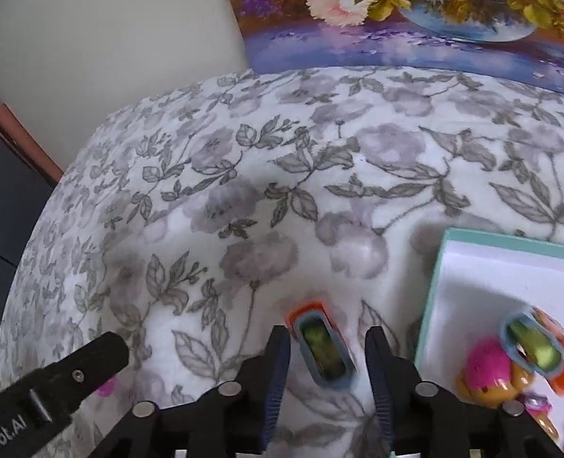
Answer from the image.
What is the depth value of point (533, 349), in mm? 83mm.
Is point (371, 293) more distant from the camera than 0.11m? Yes.
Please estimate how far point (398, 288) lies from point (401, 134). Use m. 0.138m.
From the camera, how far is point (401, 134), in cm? 23.5cm.
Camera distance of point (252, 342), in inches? 7.8in.
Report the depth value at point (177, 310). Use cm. 23.6cm.
